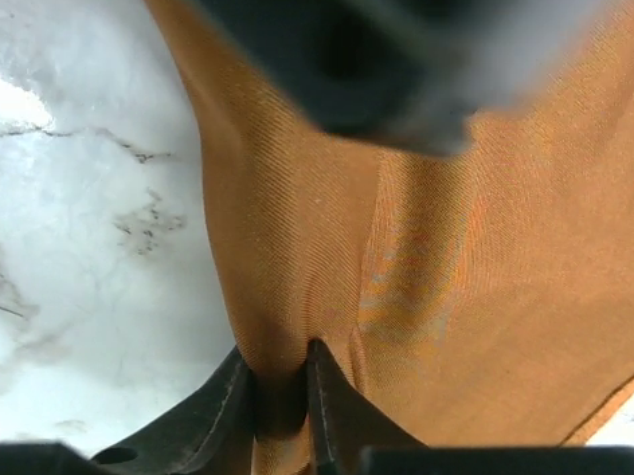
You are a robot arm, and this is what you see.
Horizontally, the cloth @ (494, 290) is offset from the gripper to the right.
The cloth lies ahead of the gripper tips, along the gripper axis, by 1.8 cm.
